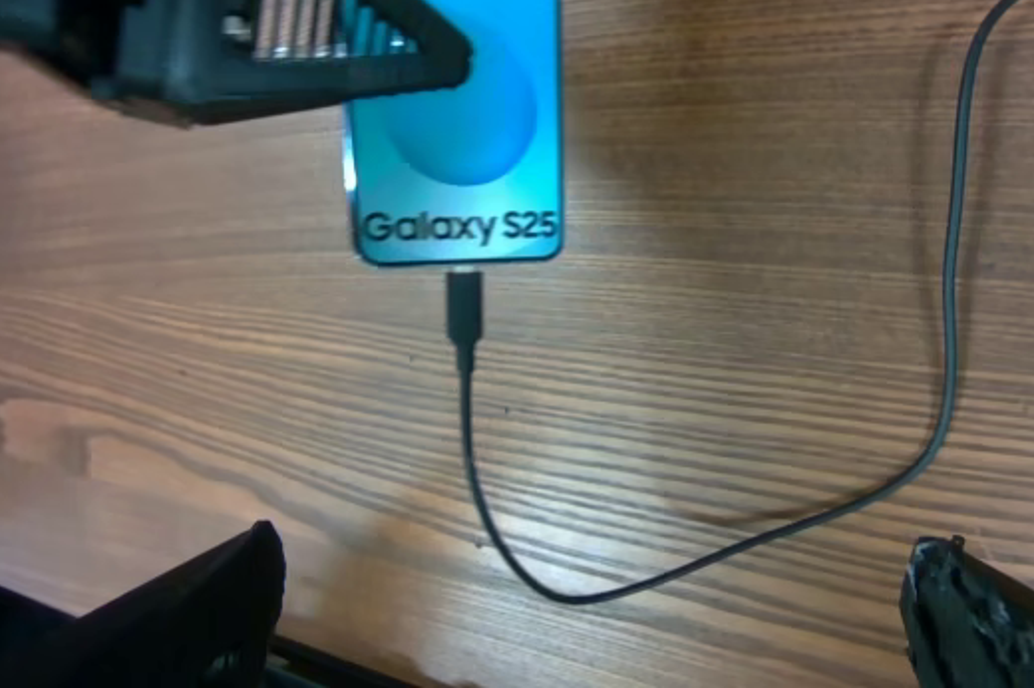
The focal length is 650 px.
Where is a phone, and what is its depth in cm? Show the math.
Pixel: (452, 150)
Edge pixels: (346, 119), (559, 119)
Size in the image = 559 - 346 = 213 px
Physical size: about 6.6 cm
Distance = focal length * physical size / size in the image = 650 * 6.6 / 213 = 20.1 cm
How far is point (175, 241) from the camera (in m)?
0.420
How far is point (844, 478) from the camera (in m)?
0.271
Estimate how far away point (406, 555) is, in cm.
38.3
